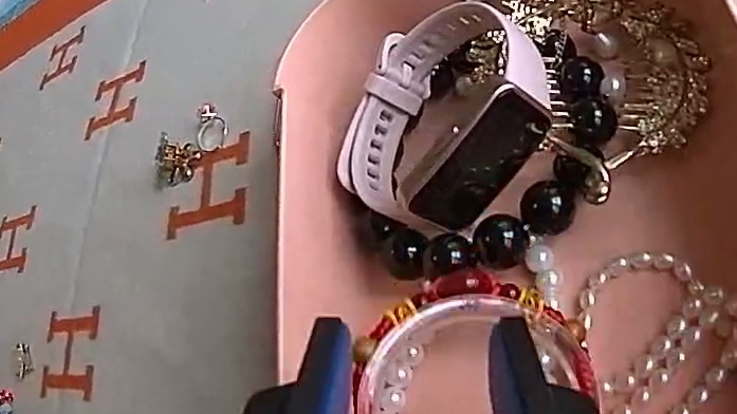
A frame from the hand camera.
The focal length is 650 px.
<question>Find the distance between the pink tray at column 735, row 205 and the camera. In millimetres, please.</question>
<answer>157 millimetres.</answer>
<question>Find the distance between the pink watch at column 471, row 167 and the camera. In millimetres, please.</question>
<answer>163 millimetres.</answer>
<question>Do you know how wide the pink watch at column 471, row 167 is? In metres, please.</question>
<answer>0.067 metres.</answer>
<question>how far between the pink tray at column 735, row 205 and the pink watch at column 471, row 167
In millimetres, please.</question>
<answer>72 millimetres.</answer>
